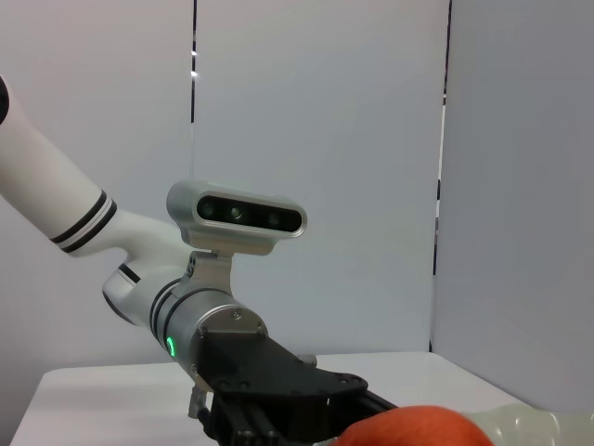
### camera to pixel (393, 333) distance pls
36.7 inches.

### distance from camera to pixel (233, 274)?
34.1 inches.

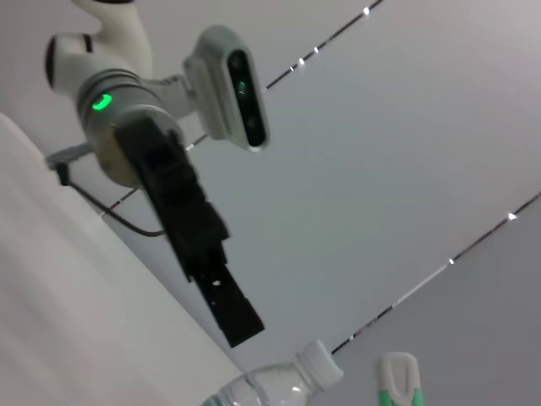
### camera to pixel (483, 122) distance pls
31.4 inches.

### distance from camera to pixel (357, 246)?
31.9 inches.

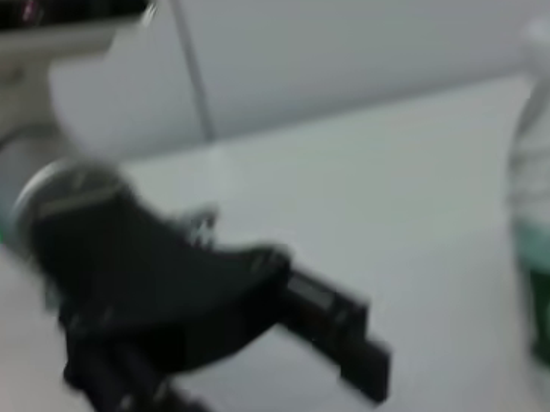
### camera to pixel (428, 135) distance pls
28.4 inches.

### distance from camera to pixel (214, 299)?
12.2 inches.

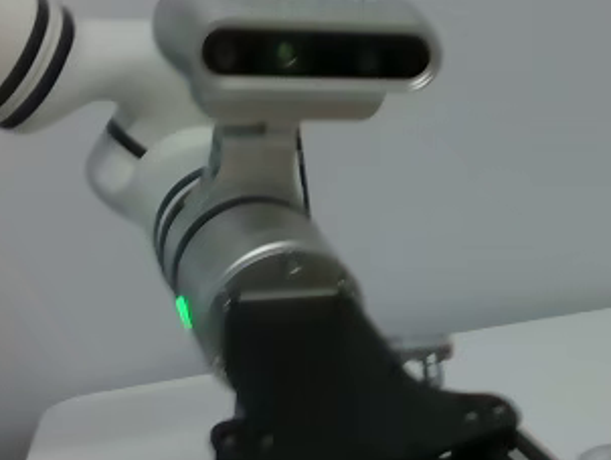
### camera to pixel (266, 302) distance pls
15.6 inches.

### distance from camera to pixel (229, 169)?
18.4 inches.

